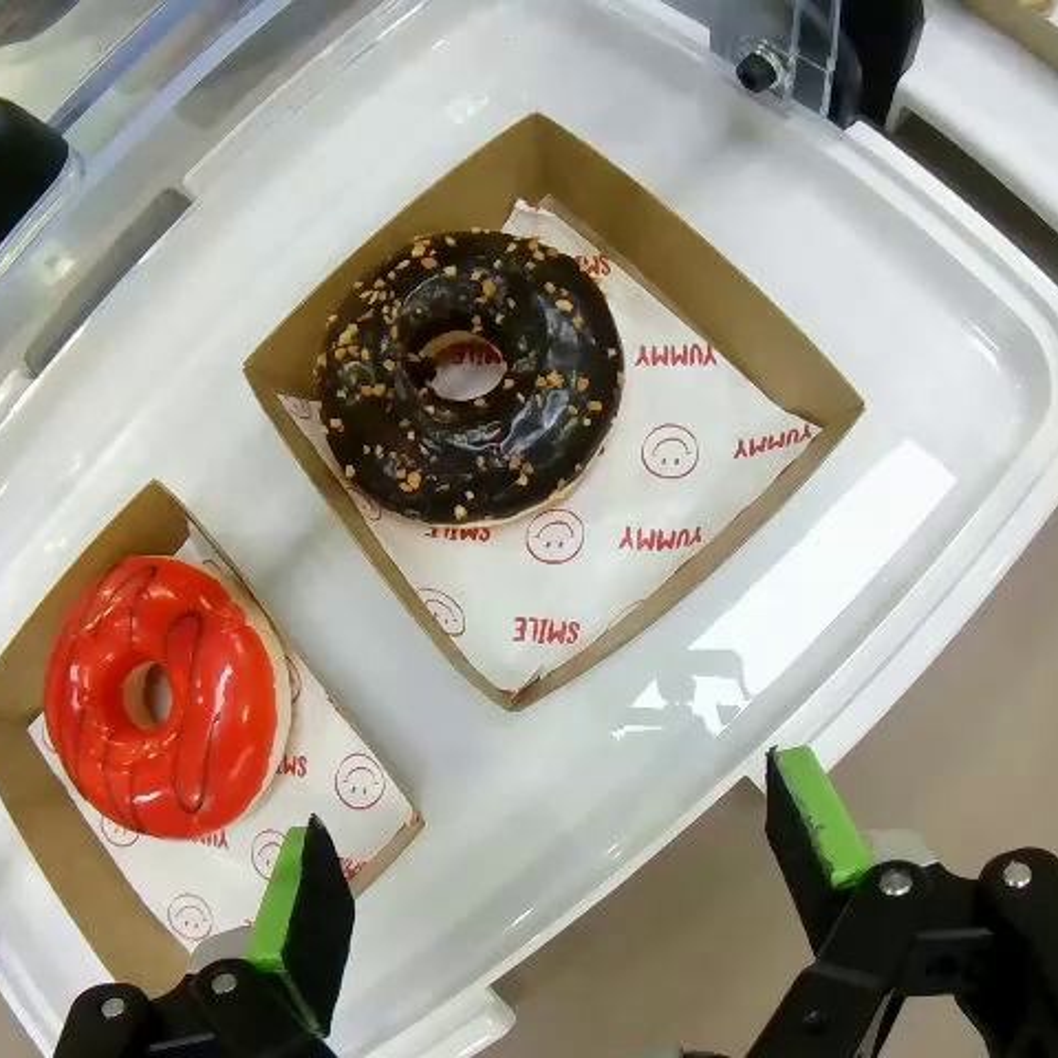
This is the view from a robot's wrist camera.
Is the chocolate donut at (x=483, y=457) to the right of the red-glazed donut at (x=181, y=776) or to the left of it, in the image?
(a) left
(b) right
b
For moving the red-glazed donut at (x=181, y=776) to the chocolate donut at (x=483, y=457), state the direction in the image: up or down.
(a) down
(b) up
b
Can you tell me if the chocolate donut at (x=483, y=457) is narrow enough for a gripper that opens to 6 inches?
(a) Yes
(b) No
a
